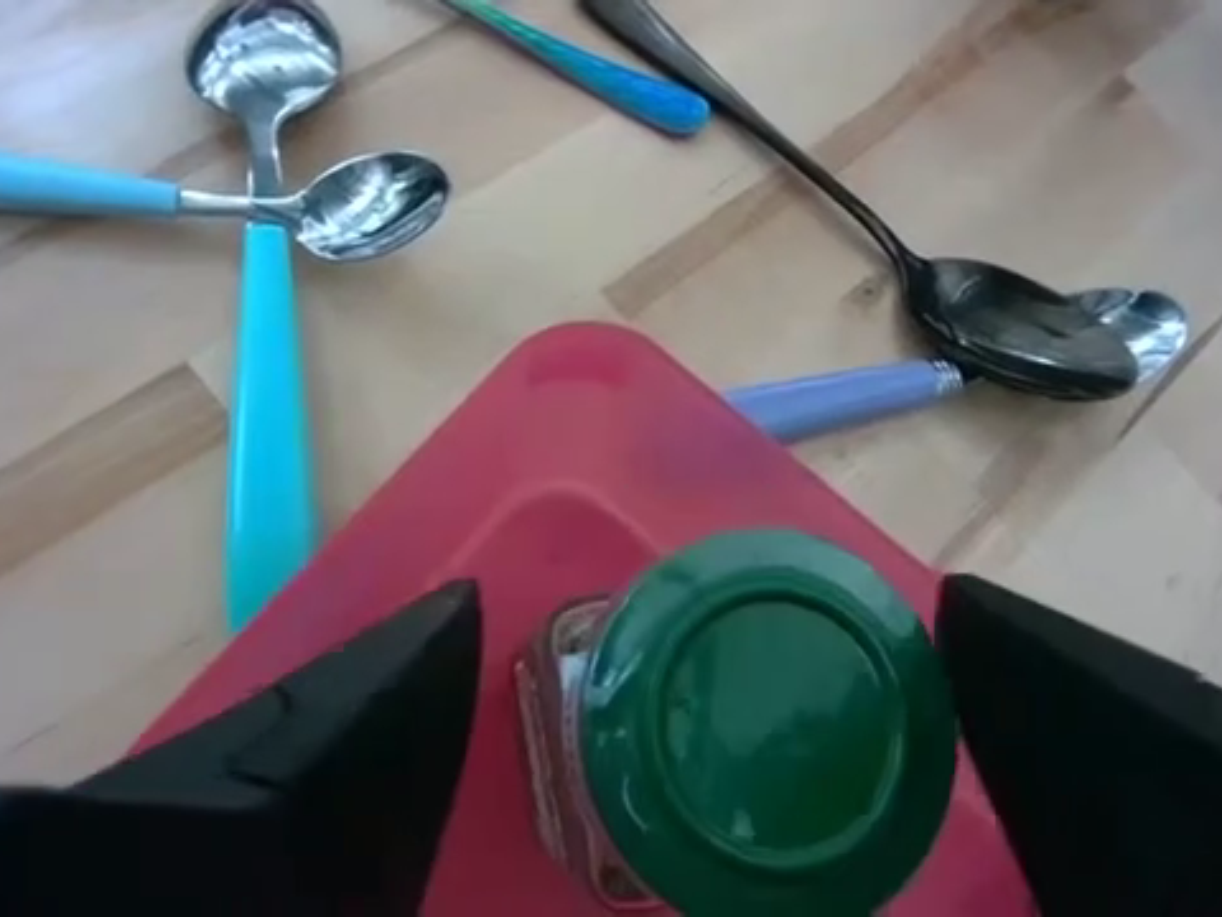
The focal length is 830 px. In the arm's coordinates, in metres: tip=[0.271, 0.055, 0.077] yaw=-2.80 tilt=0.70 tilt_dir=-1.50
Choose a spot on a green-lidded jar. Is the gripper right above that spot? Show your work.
Green-lidded jar: at (744, 722)
Spot straight below the gripper: (712, 610)
Offset right in the image ≈ -0.002 m
Offset up in the image ≈ -0.015 m
Image right, in the arm's axes = (cos(yaw), sin(yaw)) = (cos(-2.80), sin(-2.80)) = (-0.942, -0.335)
Image up, in the arm's axes = (-sin(yaw), cos(yaw)) = (0.335, -0.942)
Move = offset right * image right + offset up * image up = -0.002 * (-0.942, -0.335) + (-0.015) * (0.335, -0.942) = (-0.003, 0.015) m
Goal = tip + move = (0.271, 0.055) + (-0.003, 0.015) = (0.268, 0.070) m
Length of the move = sqrt((-0.003)^2 + 0.015^2) = 0.015 m
Lined up (within 0.02 m)? 0.015 < 0.02, so yes
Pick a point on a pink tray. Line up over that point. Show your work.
Pink tray: at (474, 551)
Spot straight below the gripper: (712, 610)
Offset right in the image ≈ -0.029 m
Offset up in the image ≈ 0.026 m
Image right, in the arm's axes = (cos(yaw), sin(yaw)) = (cos(-2.80), sin(-2.80)) = (-0.942, -0.335)
Image up, in the arm's axes = (-sin(yaw), cos(yaw)) = (0.335, -0.942)
Move = offset right * image right + offset up * image up = -0.029 * (-0.942, -0.335) + 0.026 * (0.335, -0.942) = (0.036, -0.015) m
Goal = tip + move = (0.271, 0.055) + (0.036, -0.015) = (0.307, 0.040) m
Length of the move = sqrt(0.036^2 + (-0.015)^2) = 0.039 m
Already lined up (within 0.02 m)? 0.039 >= 0.02, so no
